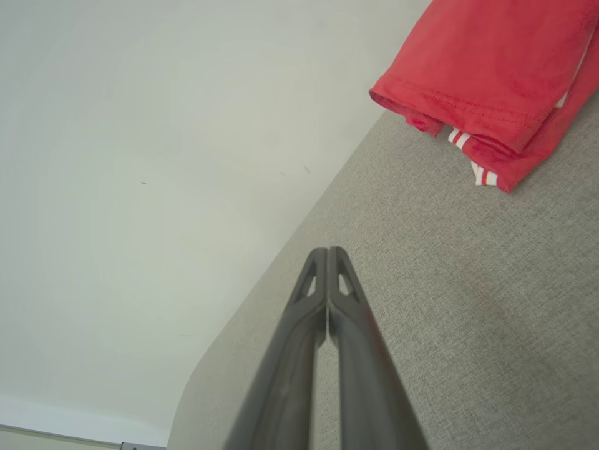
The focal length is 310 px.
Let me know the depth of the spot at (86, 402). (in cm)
90.7 cm
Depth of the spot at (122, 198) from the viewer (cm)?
62.1 cm
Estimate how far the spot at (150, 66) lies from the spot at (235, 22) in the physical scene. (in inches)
5.9 in
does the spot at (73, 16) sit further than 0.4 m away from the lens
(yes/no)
yes
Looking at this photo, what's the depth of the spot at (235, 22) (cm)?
49.3 cm
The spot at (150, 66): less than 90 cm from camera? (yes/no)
yes
